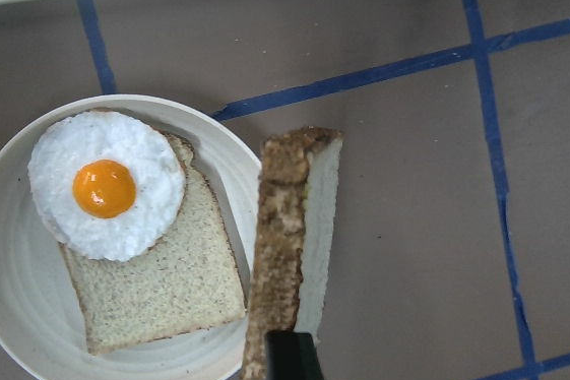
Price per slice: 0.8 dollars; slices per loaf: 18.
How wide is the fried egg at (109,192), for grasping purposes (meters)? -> ~0.092 metres.
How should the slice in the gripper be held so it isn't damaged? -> Gently, without squeezing hard.
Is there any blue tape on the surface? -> Yes, several strips.
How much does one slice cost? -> One slice costs 0.8 dollars.
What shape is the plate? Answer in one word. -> Round
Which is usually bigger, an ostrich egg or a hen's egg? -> An ostrich egg.
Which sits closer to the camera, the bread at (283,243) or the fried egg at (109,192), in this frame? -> The bread.
